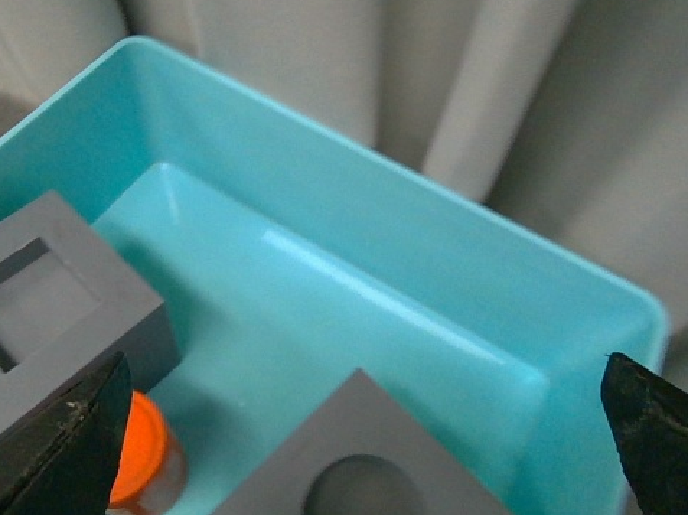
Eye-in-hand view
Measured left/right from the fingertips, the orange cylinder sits 7.4 centimetres to the left.
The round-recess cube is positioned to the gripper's right.
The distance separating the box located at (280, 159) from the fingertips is 24.2 centimetres.
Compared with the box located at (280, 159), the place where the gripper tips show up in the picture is lower.
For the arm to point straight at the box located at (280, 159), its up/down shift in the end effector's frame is 5.7 centimetres down.
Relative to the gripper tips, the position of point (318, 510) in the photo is lower.
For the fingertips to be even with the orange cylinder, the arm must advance 8.0 centimetres.
